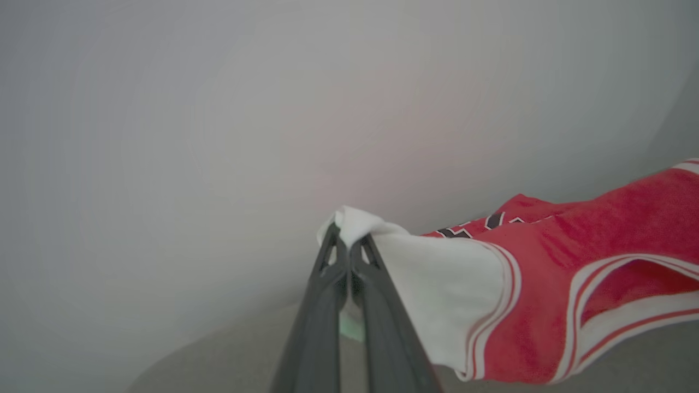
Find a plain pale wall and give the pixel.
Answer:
(272, 109)

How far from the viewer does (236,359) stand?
31.1cm

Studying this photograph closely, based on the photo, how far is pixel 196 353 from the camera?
1.097ft

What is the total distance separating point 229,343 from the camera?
33.6 centimetres

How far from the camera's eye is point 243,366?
30.1 cm

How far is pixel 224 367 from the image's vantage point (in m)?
0.306

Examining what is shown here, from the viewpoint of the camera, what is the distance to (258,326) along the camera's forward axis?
348 mm

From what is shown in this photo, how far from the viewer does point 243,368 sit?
0.981ft
